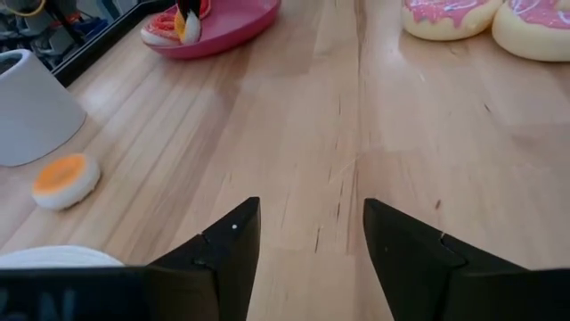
Seen from the camera, does reaching the carried donut seen at x=443, y=20 from its right put the hand between the orange underside seen at x=64, y=170 and the carried donut seen at x=443, y=20?
Answer: no
Panning which way, left or right, would carry the orange underside seen at x=64, y=170 out of view before it ever reaches the centre?
Answer: right
If the carried donut seen at x=443, y=20 switched sides relative to the gripper, would it end up on the camera's left?
Answer: yes
